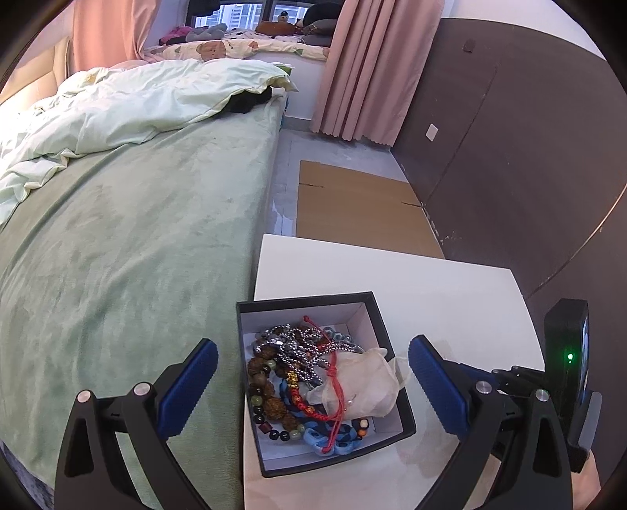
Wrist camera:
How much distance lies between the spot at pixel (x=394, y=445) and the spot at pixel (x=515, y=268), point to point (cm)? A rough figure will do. 79 centimeters
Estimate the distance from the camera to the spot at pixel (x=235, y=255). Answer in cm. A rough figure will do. 26 centimeters
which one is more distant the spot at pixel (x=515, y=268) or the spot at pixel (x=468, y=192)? the spot at pixel (x=468, y=192)
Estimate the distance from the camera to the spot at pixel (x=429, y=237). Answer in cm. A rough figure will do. 109 centimeters
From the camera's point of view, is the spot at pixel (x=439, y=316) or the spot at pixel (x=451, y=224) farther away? the spot at pixel (x=451, y=224)
